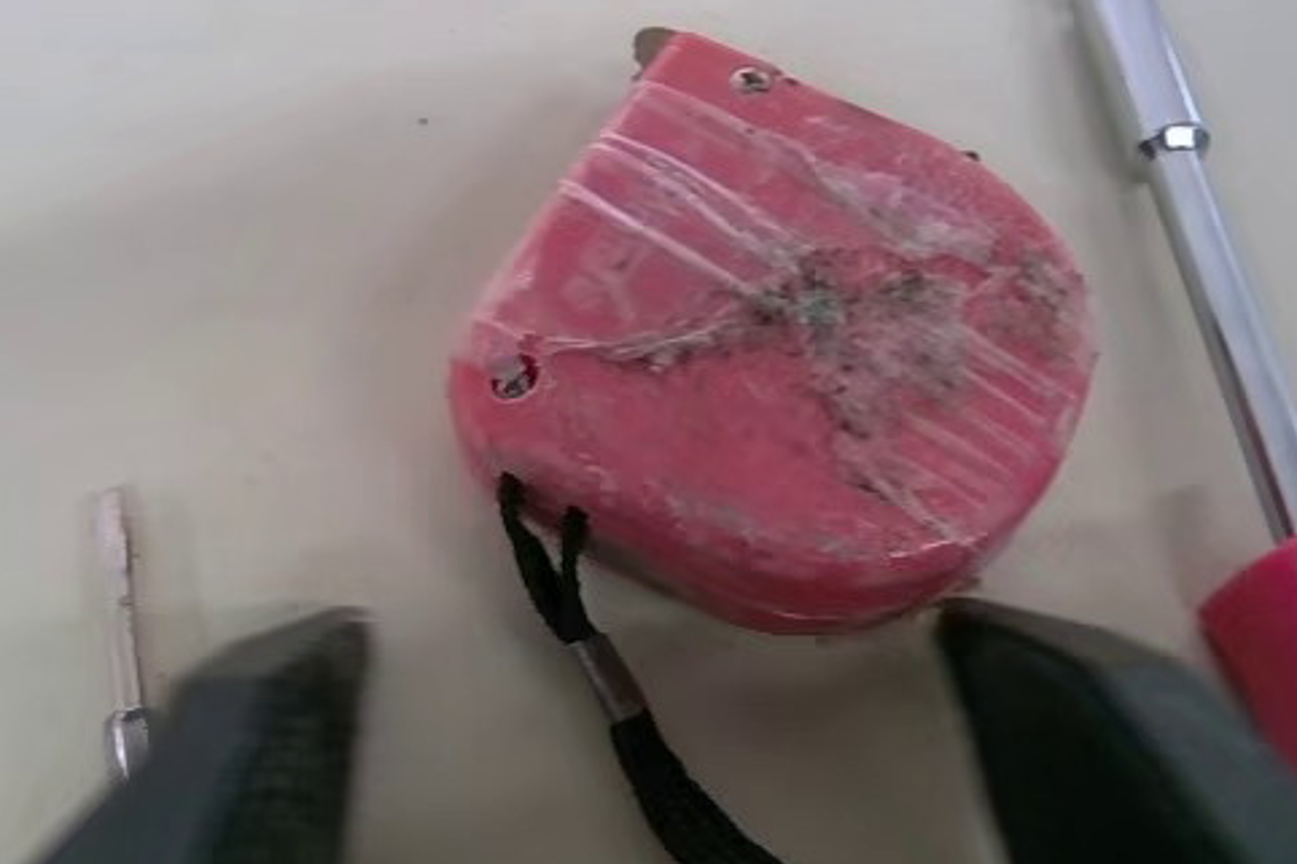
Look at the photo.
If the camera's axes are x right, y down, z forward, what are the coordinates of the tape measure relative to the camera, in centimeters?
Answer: (2.1, -1.2, 10.1)
